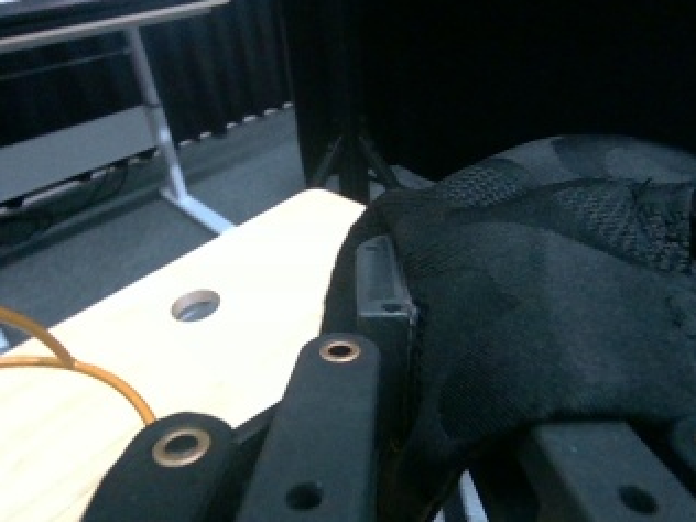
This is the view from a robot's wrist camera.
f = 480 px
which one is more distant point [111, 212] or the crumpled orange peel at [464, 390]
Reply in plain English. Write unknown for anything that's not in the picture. unknown
Let me know the depth of point [507, 375]. Reply in plain English. Looks like 68 millimeters.
Point to any black fabric. Write unknown for anything that's not in the picture. [553, 302]
Is the distance from the camera to point [512, 236] greater than the distance to point [417, 170]? no
